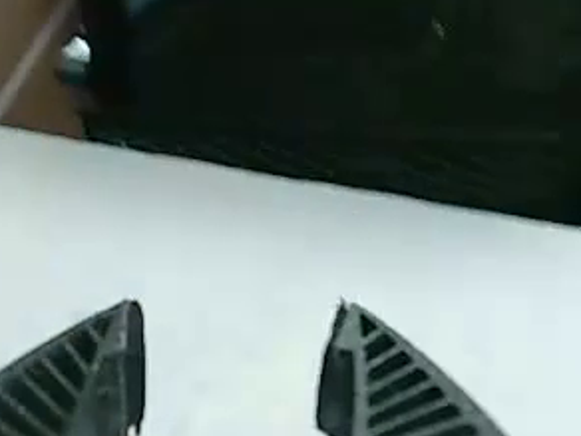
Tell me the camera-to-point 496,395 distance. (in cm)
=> 39.9 cm
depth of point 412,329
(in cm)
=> 42.1 cm
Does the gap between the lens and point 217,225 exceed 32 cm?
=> yes
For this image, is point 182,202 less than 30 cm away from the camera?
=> no
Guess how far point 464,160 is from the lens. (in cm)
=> 66.3 cm
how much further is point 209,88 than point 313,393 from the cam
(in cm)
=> 29.1 cm
